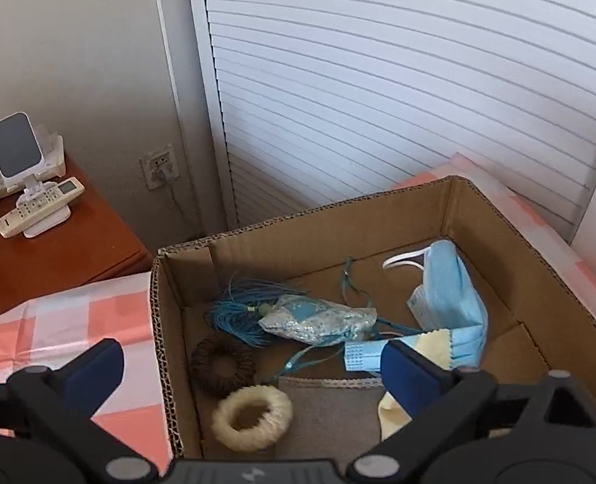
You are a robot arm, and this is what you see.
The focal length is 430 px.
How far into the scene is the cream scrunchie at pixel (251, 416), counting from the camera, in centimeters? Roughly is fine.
The distance between the lens and the cream scrunchie at pixel (251, 416) is 24 centimeters.
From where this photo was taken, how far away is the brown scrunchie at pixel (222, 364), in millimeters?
The brown scrunchie at pixel (222, 364) is at a depth of 261 millimeters.
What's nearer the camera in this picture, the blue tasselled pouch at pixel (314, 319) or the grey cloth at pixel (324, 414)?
Comparing how far the blue tasselled pouch at pixel (314, 319) and the grey cloth at pixel (324, 414) are from the camera, the nearer is the grey cloth.
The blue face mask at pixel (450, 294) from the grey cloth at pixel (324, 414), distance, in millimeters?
A string stretched from the blue face mask at pixel (450, 294) to the grey cloth at pixel (324, 414) would measure 105 millimeters.
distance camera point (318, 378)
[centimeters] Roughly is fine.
From the viewpoint of this photo, point (318, 378) is 25 centimeters away.
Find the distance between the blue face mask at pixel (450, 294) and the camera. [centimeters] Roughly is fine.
Seen from the camera, the blue face mask at pixel (450, 294) lies at a depth of 25 centimeters.
